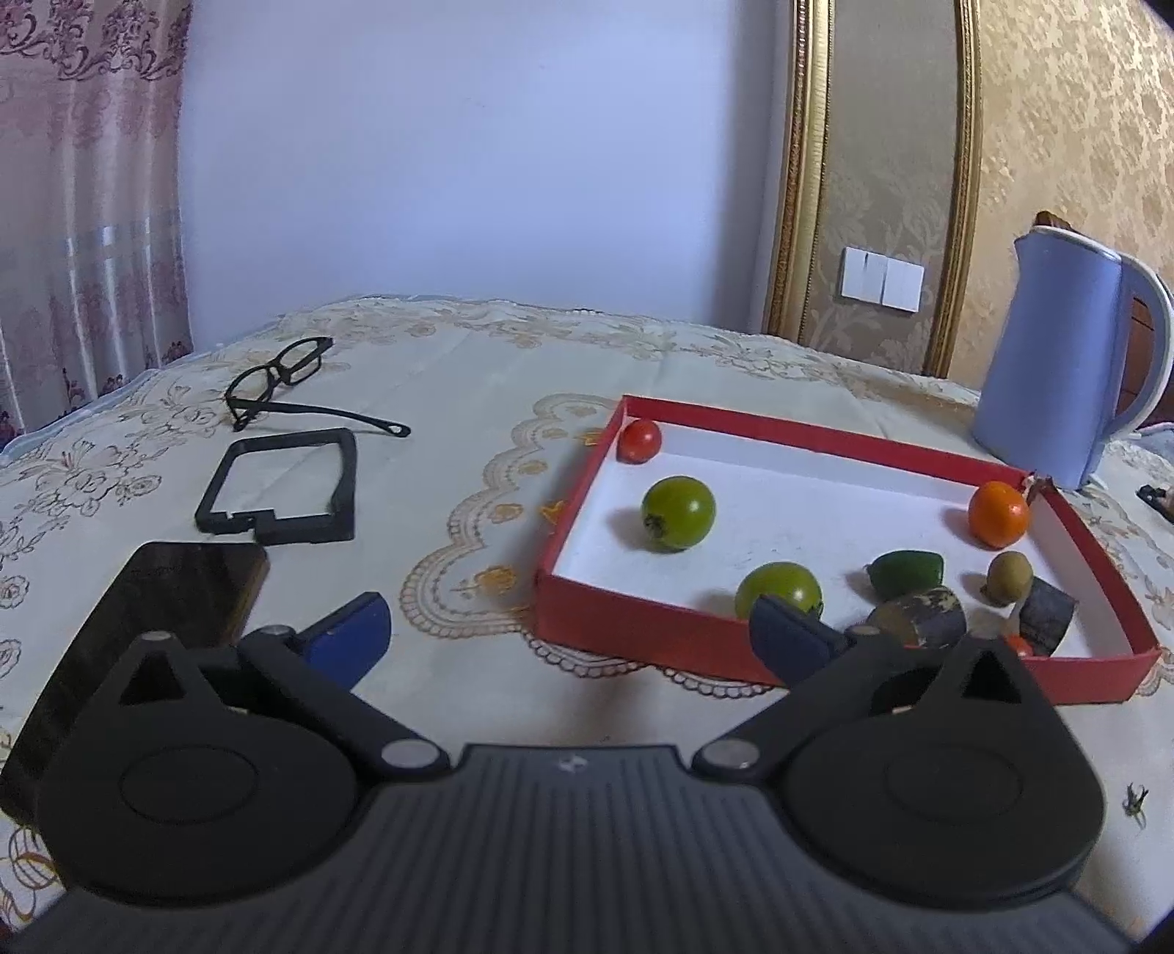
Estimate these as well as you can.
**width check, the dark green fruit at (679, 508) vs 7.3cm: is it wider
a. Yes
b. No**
b.

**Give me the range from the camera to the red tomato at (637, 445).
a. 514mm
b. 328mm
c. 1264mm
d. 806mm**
b.

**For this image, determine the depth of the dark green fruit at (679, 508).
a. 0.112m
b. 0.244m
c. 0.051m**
b.

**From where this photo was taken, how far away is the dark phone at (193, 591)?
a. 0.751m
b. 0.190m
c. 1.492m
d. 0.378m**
b.

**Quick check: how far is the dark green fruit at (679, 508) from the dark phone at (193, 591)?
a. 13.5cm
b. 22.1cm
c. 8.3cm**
b.

